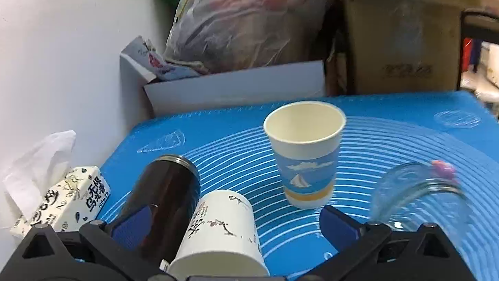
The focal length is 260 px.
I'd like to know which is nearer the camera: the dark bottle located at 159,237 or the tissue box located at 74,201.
the dark bottle
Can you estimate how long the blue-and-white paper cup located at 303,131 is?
10.1 centimetres
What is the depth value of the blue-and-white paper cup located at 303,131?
23.6 centimetres
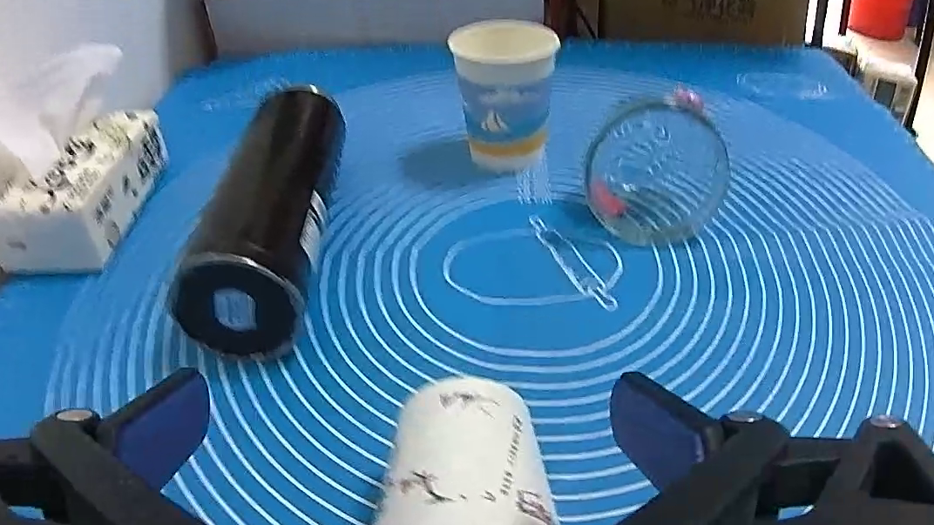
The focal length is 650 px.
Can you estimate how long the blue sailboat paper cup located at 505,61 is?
10.2 centimetres
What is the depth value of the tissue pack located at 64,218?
35.8 centimetres
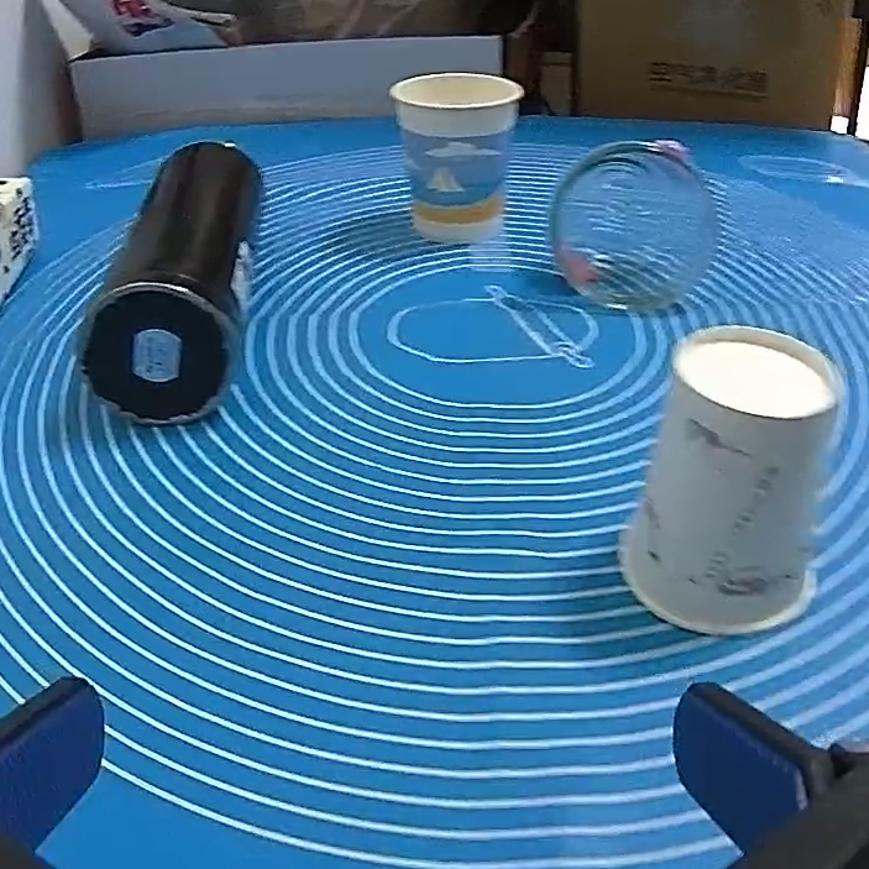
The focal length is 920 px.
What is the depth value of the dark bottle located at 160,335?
36.1 centimetres
